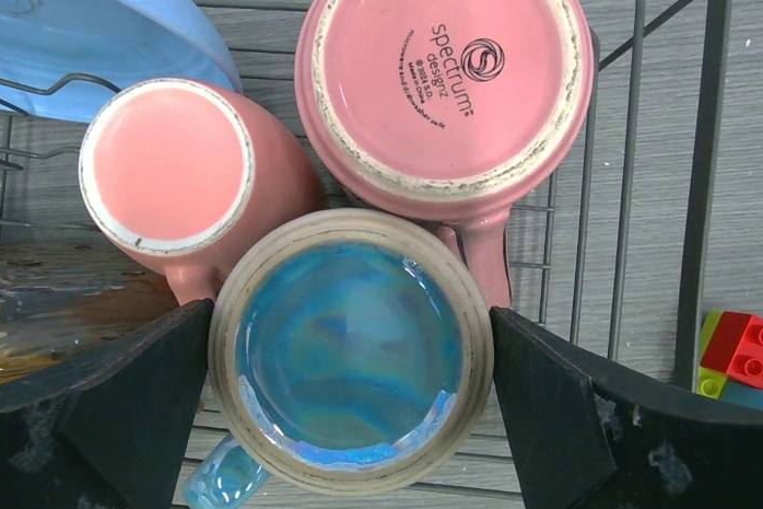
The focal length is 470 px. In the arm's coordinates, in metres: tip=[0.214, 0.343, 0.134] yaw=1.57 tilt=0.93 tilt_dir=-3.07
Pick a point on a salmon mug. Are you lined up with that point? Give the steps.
Salmon mug: pixel (445, 82)
Where the gripper would land if it went straight down: (347, 317)
Error right in the picture ~ 0.029 m
Error up in the picture ~ 0.069 m
Picture right, in the arm's axes = (cos(yaw), sin(yaw)) = (cos(1.57), sin(1.57)) = (0.001, 1.000)
Picture up, in the arm's axes = (-sin(yaw), cos(yaw)) = (-1.000, 0.001)
Move = error right * picture right + error up * picture up = 0.029 * (0.001, 1.000) + 0.069 * (-1.000, 0.001) = (-0.069, 0.029) m
Goal = tip + move = (0.214, 0.343) + (-0.069, 0.029) = (0.145, 0.372) m
Length of the move = sqrt((-0.069)**2 + 0.029**2) = 0.075 m
Lined up (within 0.02 m)? 0.075 >= 0.02, so no
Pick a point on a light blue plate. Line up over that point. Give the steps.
Light blue plate: pixel (24, 41)
Where the gripper would land if it went straight down: (347, 317)
Error right in the picture ~ -0.150 m
Error up in the picture ~ 0.118 m
Picture right, in the arm's axes = (cos(yaw), sin(yaw)) = (cos(1.57), sin(1.57)) = (0.001, 1.000)
Picture up, in the arm's axes = (-sin(yaw), cos(yaw)) = (-1.000, 0.001)
Move = error right * picture right + error up * picture up = -0.150 * (0.001, 1.000) + 0.118 * (-1.000, 0.001) = (-0.118, -0.150) m
Goal = tip + move = (0.214, 0.343) + (-0.118, -0.150) = (0.096, 0.193) m
Length of the move = sqrt((-0.118)**2 + (-0.150)**2) = 0.191 m
Lined up before moving (within 0.02 m)? 0.191 >= 0.02, so no
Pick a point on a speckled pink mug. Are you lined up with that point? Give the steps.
Speckled pink mug: pixel (198, 175)
Where the gripper would land if it went straight down: (347, 317)
Error right in the picture ~ -0.048 m
Error up in the picture ~ 0.045 m
Picture right, in the arm's axes = (cos(yaw), sin(yaw)) = (cos(1.57), sin(1.57)) = (0.001, 1.000)
Picture up, in the arm's axes = (-sin(yaw), cos(yaw)) = (-1.000, 0.001)
Move = error right * picture right + error up * picture up = -0.048 * (0.001, 1.000) + 0.045 * (-1.000, 0.001) = (-0.045, -0.048) m
Goal = tip + move = (0.214, 0.343) + (-0.045, -0.048) = (0.169, 0.295) m
Length of the move = sqrt((-0.045)**2 + (-0.048)**2) = 0.066 m
Lined up (within 0.02 m)? 0.066 >= 0.02, so no
